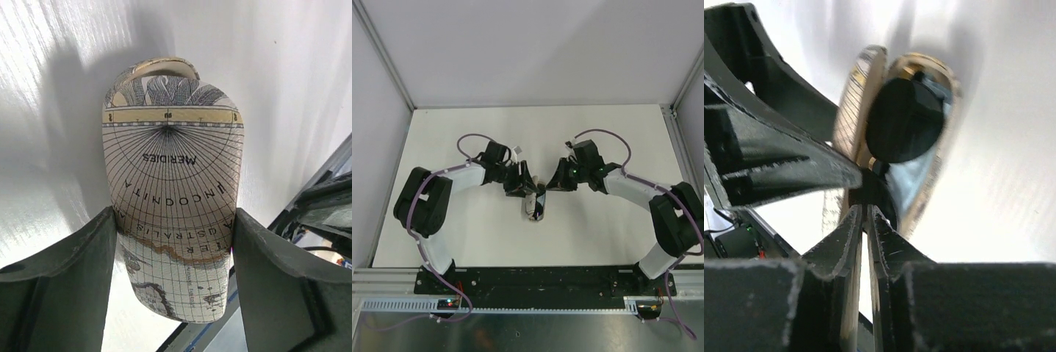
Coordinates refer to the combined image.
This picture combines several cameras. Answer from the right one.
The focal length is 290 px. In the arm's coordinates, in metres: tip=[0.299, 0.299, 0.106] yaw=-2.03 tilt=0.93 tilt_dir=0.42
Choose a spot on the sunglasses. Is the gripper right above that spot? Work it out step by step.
Sunglasses: pixel (904, 121)
Spot straight below the gripper: (952, 171)
Gap right in the picture ≈ -0.017 m
Gap up in the picture ≈ 0.039 m
Picture right, in the arm's axes = (cos(yaw), sin(yaw)) = (cos(-2.03), sin(-2.03)) = (-0.443, -0.896)
Picture up, in the arm's axes = (-sin(yaw), cos(yaw)) = (0.896, -0.443)
Move = gap right × picture right + gap up × picture up = -0.017 × (-0.443, -0.896) + 0.039 × (0.896, -0.443) = (0.042, -0.002) m
New position = tip + move = (0.299, 0.299) + (0.042, -0.002) = (0.341, 0.297) m
Distance to move = √(0.042² + (-0.002)²) = 0.042 m
Lined up (within 0.02 m)? 0.042 ≥ 0.02, so no
